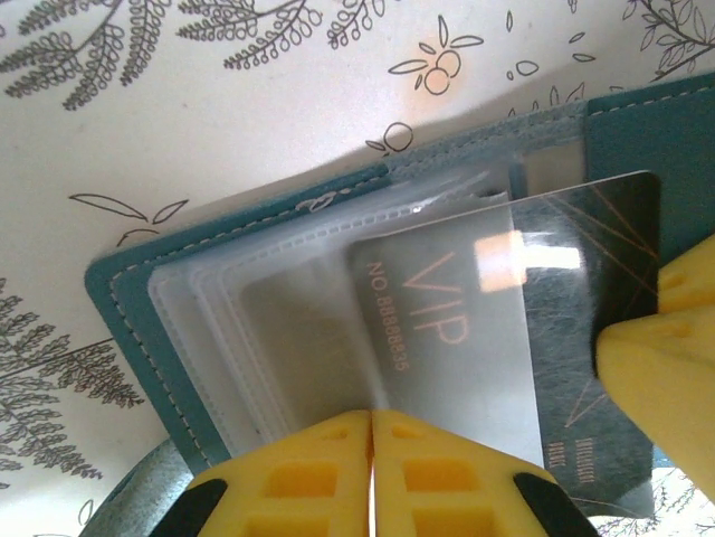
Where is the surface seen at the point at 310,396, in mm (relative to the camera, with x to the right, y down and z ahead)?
(-10, 25, 86)

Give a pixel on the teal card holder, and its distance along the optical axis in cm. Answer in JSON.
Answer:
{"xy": [659, 128], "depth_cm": 8.6}

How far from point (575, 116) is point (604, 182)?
0.58 inches

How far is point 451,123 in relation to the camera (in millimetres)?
88

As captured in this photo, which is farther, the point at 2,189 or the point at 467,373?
the point at 467,373

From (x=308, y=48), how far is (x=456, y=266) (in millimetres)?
47

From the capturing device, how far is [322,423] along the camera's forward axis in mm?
82

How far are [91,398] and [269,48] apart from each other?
74 millimetres

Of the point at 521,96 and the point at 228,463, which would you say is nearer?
the point at 228,463

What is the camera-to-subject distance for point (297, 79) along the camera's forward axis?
76mm

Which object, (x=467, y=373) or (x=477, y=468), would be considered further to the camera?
(x=467, y=373)

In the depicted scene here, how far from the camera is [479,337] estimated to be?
0.088 metres

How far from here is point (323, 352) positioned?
0.084m

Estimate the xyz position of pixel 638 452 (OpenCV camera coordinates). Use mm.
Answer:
(67, 44, 104)

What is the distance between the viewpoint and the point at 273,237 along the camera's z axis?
0.257ft

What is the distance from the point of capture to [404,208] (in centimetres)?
8.1

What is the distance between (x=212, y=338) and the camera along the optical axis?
0.080 m

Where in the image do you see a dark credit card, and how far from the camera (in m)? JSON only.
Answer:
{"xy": [581, 291], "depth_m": 0.086}
